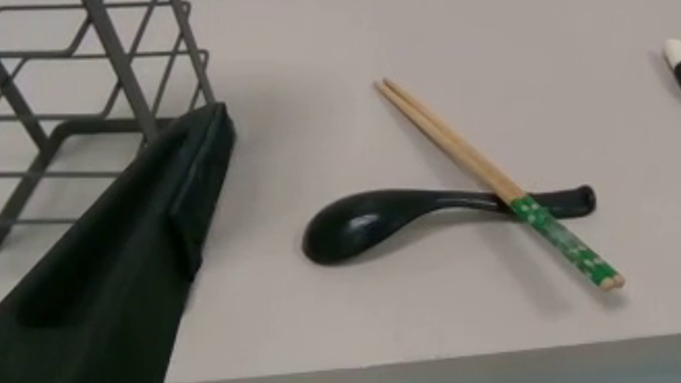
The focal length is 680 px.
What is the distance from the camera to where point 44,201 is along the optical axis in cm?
43.1

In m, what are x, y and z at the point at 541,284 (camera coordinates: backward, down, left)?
(-0.342, 0.048, -0.103)

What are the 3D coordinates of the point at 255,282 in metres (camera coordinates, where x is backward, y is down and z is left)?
(-0.367, 0.047, 0.043)

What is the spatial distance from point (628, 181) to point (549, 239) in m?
0.089

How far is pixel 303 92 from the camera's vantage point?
0.484 meters

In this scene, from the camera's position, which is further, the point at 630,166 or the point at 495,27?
the point at 495,27

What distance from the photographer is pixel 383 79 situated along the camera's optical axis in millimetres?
477

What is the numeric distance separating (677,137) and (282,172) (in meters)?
0.252

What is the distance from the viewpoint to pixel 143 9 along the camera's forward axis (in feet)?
1.934

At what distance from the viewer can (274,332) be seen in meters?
0.344

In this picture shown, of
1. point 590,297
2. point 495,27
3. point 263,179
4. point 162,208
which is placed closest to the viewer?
point 162,208

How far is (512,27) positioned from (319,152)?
0.199 meters

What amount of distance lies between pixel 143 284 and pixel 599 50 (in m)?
0.466

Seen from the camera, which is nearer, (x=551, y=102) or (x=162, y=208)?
(x=162, y=208)

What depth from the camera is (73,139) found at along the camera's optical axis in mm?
470

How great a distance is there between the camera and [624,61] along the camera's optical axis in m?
0.474

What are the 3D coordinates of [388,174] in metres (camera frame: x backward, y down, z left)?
(-0.414, -0.010, -0.030)

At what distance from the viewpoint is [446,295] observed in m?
0.346

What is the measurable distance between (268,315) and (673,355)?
0.661 ft

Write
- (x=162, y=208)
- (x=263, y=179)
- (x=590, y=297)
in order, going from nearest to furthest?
(x=162, y=208)
(x=590, y=297)
(x=263, y=179)

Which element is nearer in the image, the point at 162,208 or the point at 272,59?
the point at 162,208

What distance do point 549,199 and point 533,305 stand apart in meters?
0.068

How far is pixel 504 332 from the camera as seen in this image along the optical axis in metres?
0.326
